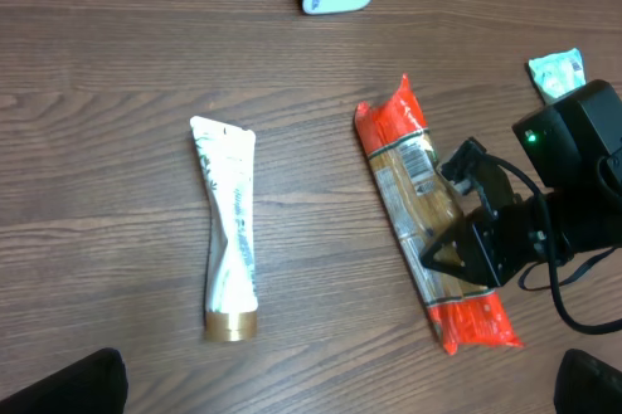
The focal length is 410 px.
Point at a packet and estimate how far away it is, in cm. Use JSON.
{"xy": [467, 316], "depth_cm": 44.6}
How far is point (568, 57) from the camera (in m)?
0.55
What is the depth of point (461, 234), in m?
0.39
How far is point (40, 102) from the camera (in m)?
0.39
